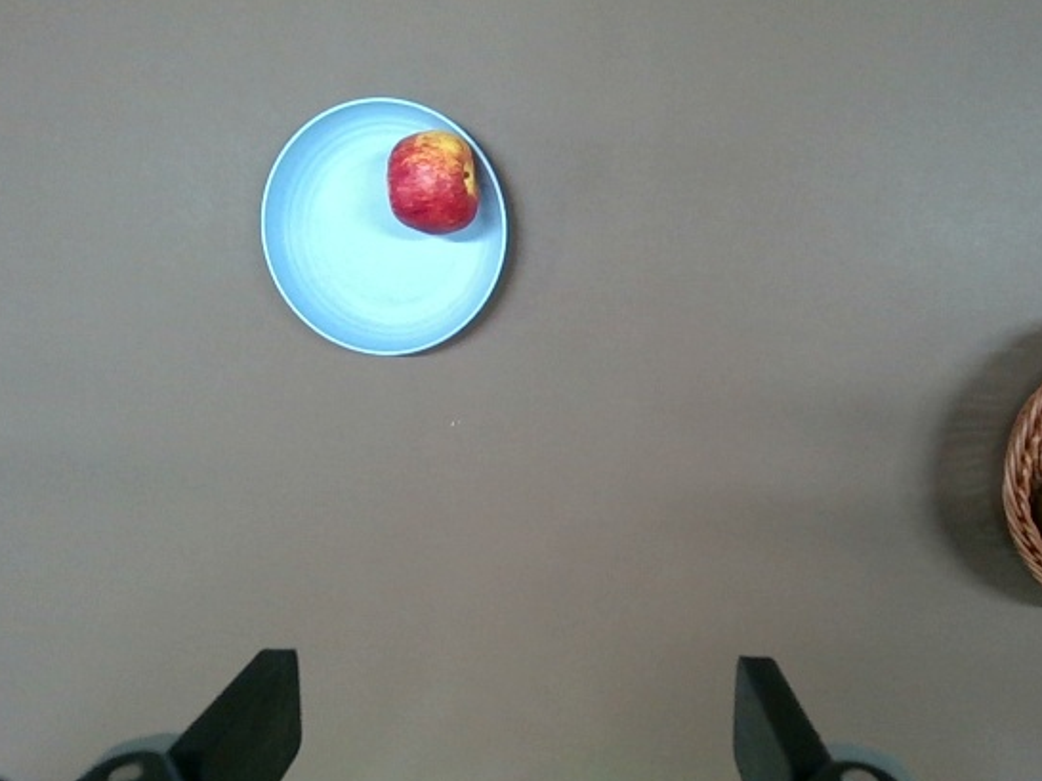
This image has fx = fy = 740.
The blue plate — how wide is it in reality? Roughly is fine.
20 centimeters

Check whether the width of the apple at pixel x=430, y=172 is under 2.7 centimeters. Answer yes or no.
No

